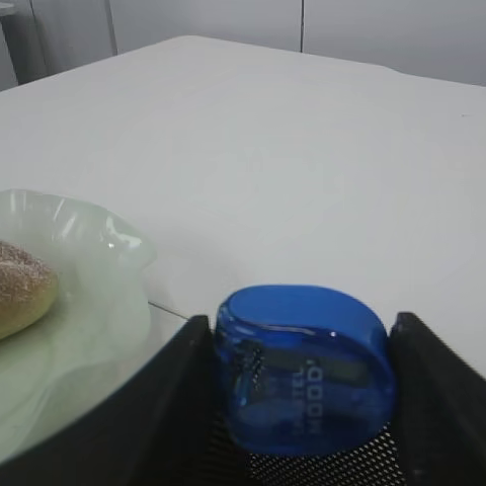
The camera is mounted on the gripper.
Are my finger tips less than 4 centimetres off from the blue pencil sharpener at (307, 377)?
yes
